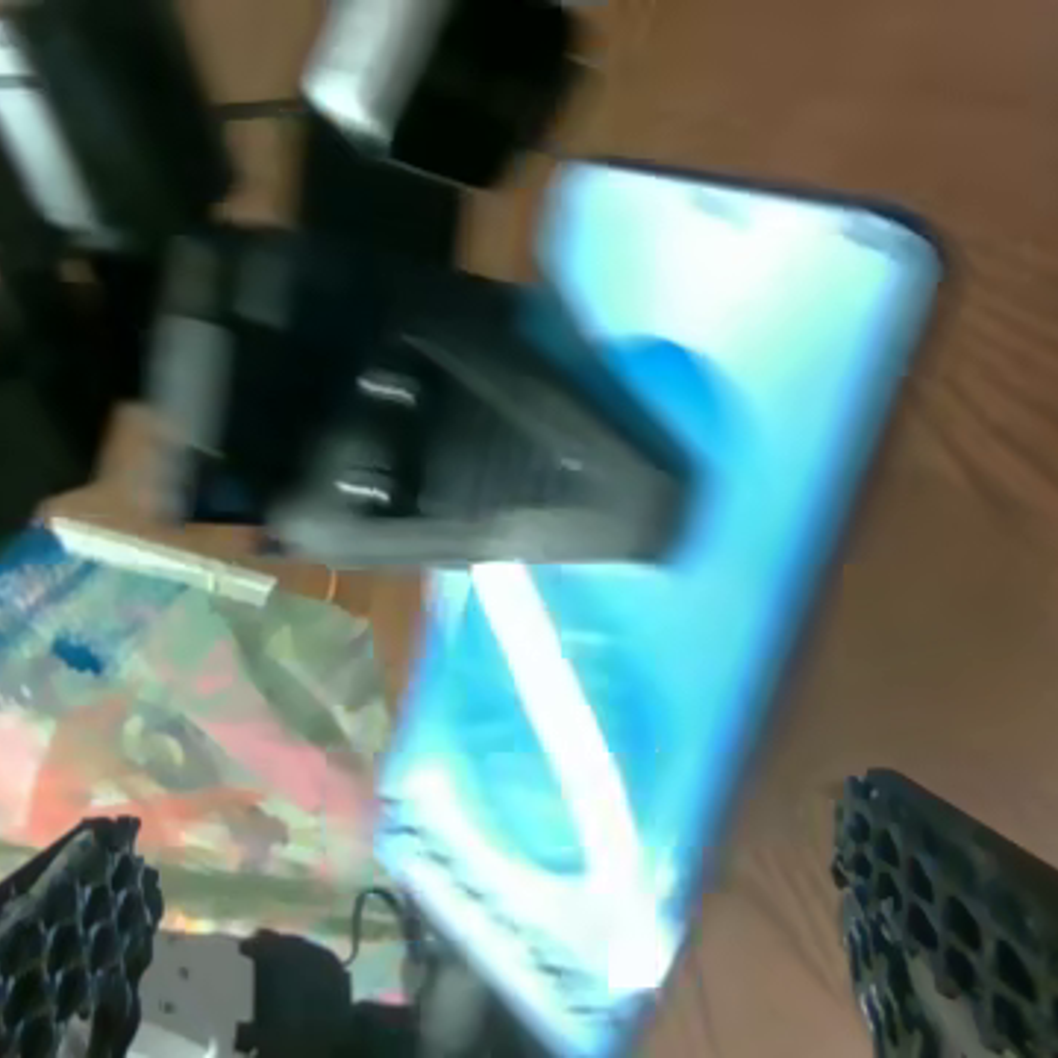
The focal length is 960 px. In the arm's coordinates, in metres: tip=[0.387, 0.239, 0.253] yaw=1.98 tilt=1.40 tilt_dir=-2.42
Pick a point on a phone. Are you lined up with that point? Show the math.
Phone: pixel (745, 292)
Going straight down, the gripper lands: right of the image
Error right in the image ≈ 0.032 m (as if seen from straight overhead; perspective puts the point's pixel left of the landing spot)
Error up in the image ≈ 0.091 m
Image right, in the arm's axes = (cos(yaw), sin(yaw)) = (cos(1.98), sin(1.98)) = (-0.398, 0.917)
Image up, in the arm's axes = (-sin(yaw), cos(yaw)) = (-0.917, -0.398)
Move = error right × image right + error up × image up = 0.032 × (-0.398, 0.917) + 0.091 × (-0.917, -0.398) = (-0.096, -0.007) m
New position = tip + move = (0.387, 0.239) + (-0.096, -0.007) = (0.291, 0.232) m
Length of the move = √((-0.096)² + (-0.007)²) = 0.096 m
Lined up (within 0.02 m)? 0.096 ≥ 0.02, so no
